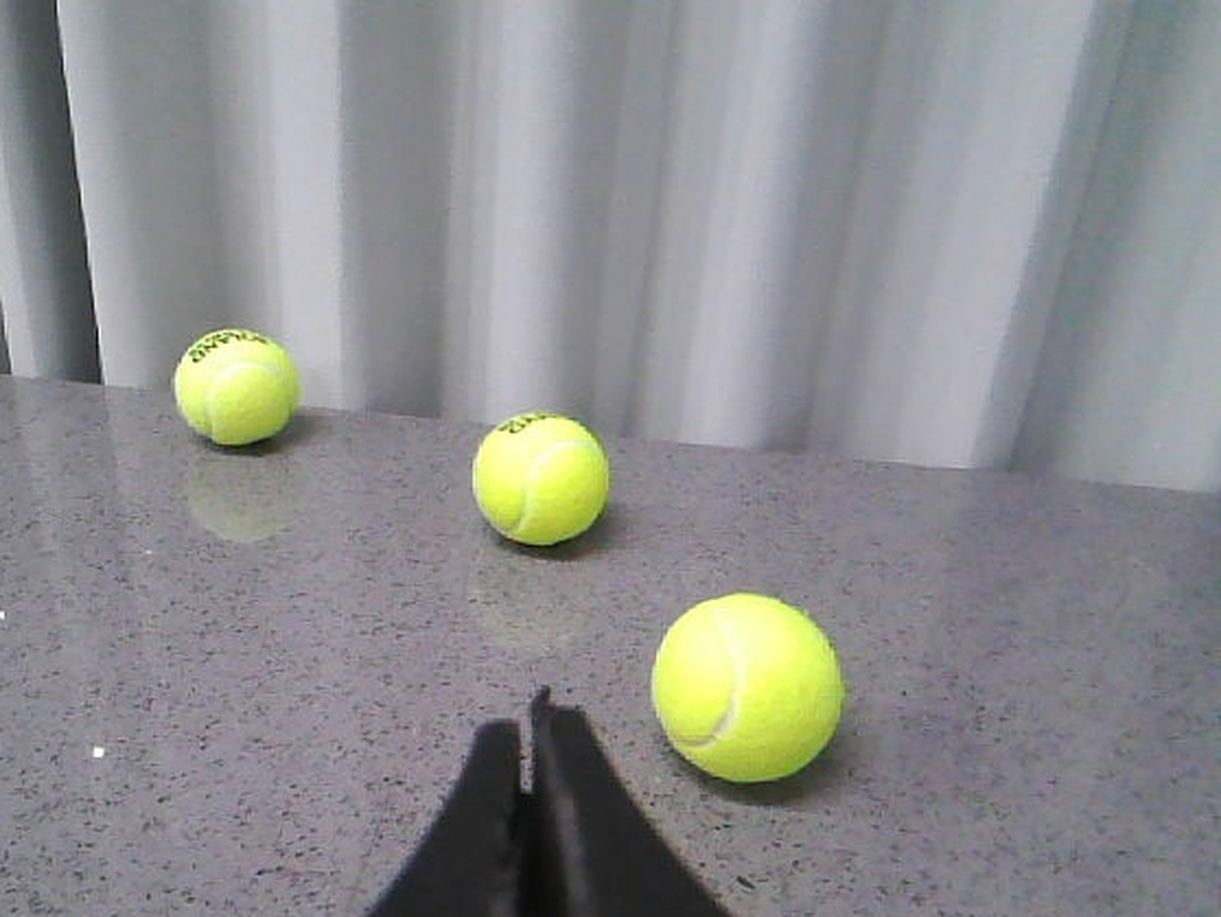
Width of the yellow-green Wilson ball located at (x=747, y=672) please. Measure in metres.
0.065 meters
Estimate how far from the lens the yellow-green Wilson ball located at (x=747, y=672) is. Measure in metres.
0.366 meters
